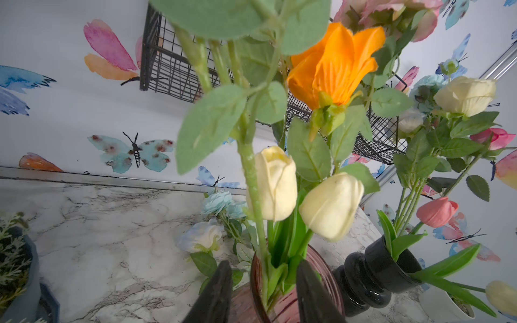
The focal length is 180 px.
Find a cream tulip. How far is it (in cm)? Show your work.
Location: (329, 205)
Edges: (316, 233), (348, 174)
Size in pixels = sqrt((348 - 316)^2 + (233 - 174)^2) = 67 px
True size: about 4.0 cm
Depth = focal length * true size / size in pixels = 180 * 4.0 / 67 = 10.7 cm
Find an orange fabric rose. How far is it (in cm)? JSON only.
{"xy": [331, 67], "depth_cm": 13.1}
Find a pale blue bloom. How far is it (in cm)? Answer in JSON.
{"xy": [219, 200], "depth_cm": 38.4}
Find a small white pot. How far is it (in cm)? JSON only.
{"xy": [442, 310], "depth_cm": 51.0}
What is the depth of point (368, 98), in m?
0.187
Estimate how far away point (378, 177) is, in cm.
82.7
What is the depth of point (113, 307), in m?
0.255
